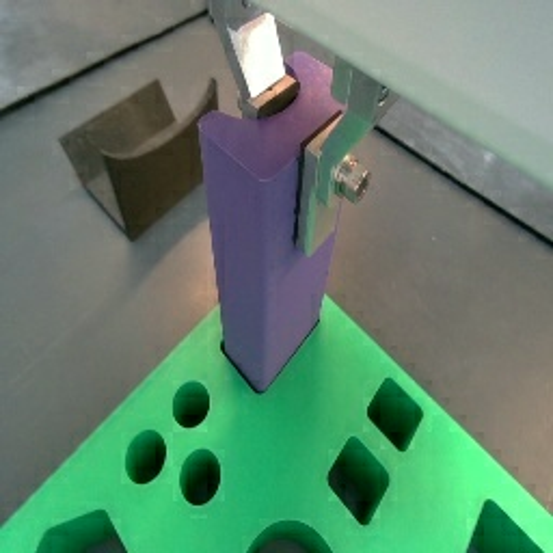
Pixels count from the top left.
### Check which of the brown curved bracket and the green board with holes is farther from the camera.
The brown curved bracket.

